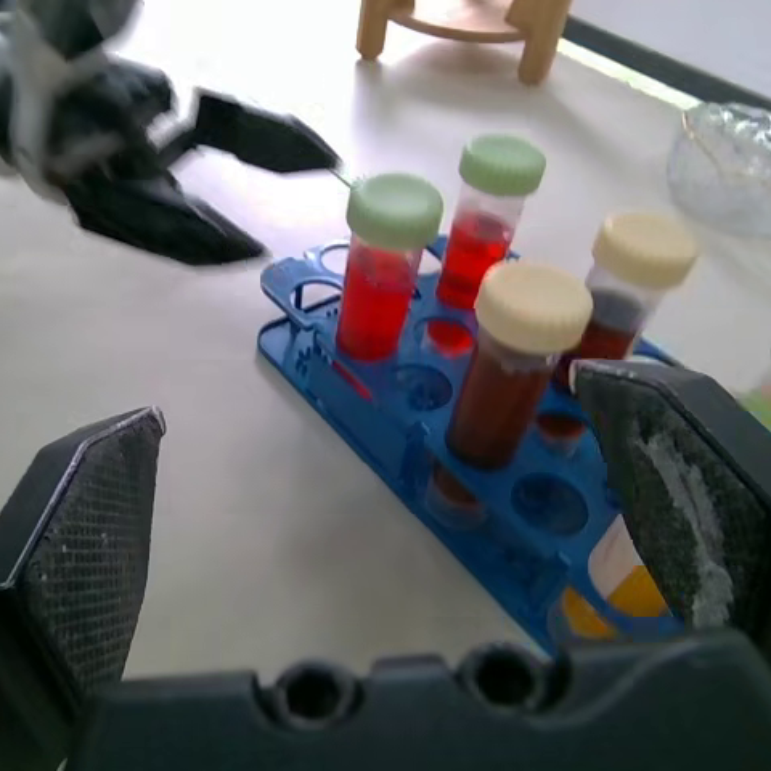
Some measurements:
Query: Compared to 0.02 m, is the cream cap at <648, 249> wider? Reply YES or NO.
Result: YES
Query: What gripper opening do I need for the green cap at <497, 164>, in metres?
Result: Maybe 0.033 m.
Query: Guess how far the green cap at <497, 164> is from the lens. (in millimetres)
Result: Maybe 247 mm.
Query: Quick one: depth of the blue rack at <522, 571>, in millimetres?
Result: 227 mm, roughly.
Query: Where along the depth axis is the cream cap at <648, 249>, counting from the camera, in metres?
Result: That's 0.208 m.
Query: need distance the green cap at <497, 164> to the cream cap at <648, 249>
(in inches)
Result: Looks like 2.7 in.
